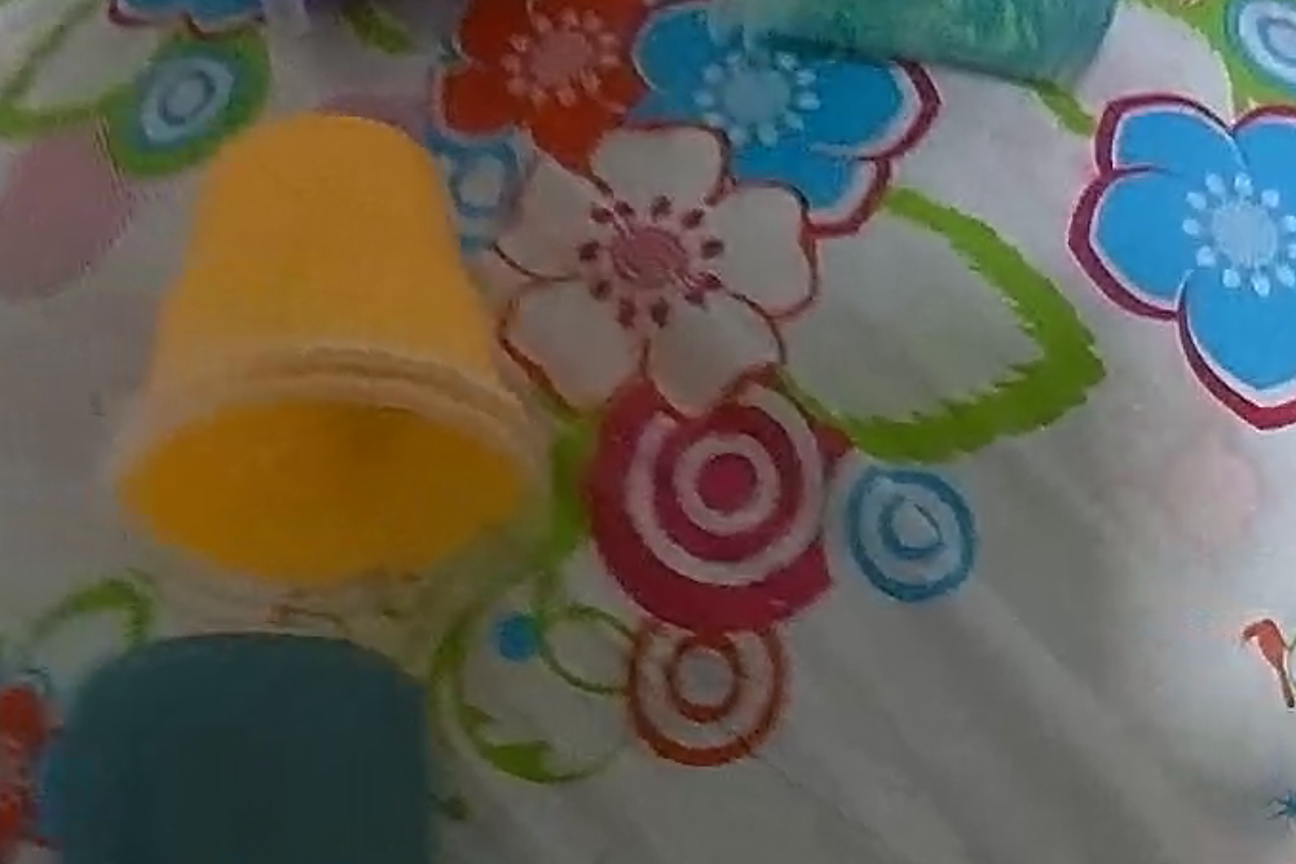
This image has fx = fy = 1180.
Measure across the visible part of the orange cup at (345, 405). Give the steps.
Real size ≈ 9.1 cm
Endpoints: (294, 588), (419, 145)
Size in the image = √((419 - 294)² + (588 - 145)²) = 460 px
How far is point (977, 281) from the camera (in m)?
0.233
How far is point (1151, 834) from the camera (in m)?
0.195
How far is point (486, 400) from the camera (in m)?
0.188
